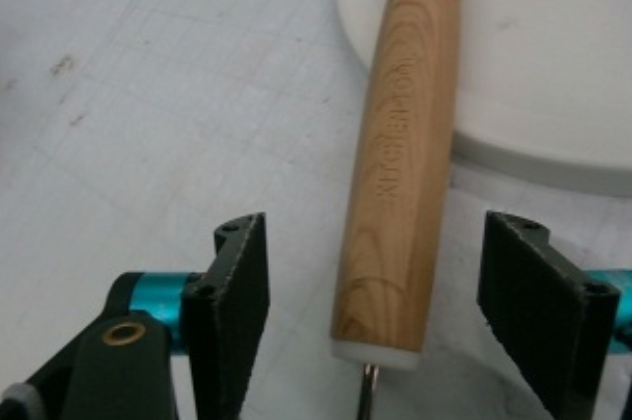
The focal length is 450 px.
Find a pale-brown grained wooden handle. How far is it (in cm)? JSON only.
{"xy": [400, 175], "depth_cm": 10.4}
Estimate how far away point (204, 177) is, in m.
0.174
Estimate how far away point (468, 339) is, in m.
0.111
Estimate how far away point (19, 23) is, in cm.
31.8
